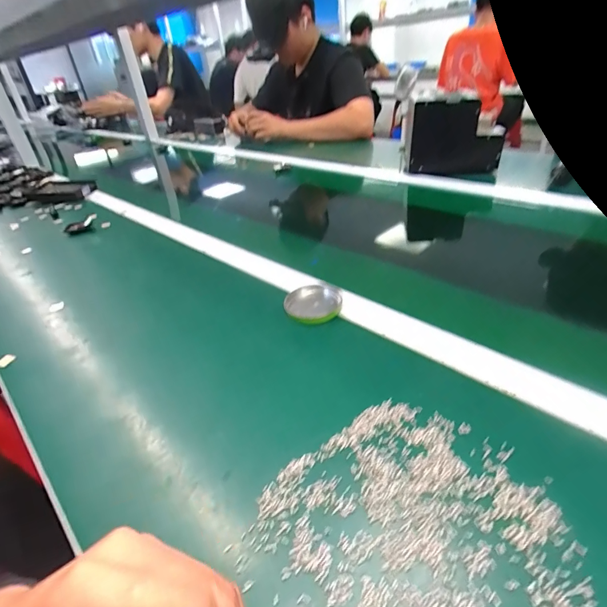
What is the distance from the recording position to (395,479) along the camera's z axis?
0.263 meters

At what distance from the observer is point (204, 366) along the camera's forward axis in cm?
59.5

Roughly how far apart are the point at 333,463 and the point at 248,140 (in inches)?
49.56

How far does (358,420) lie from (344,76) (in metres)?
1.285

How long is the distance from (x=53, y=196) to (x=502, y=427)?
966 millimetres

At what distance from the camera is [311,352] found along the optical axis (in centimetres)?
53.9

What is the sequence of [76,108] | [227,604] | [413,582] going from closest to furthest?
[227,604]
[413,582]
[76,108]

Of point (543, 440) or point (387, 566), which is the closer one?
point (387, 566)

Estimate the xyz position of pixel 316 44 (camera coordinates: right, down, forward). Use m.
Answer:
(0.044, -0.889, 1.298)

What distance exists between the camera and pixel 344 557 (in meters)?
0.228

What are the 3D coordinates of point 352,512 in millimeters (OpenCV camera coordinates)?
(32, 138, 248)

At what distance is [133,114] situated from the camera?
1821mm

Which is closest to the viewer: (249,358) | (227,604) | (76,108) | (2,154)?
(227,604)

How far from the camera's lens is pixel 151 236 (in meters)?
0.656

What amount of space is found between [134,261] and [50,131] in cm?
170.9

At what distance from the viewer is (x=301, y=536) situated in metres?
0.240

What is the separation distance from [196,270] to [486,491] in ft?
1.459

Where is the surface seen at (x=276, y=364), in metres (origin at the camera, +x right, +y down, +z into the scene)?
(-0.041, 0.093, 0.577)

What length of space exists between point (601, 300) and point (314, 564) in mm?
919

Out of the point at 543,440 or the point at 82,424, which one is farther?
the point at 82,424

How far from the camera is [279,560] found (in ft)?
0.755

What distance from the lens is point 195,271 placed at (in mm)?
555

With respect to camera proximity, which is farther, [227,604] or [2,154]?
[2,154]
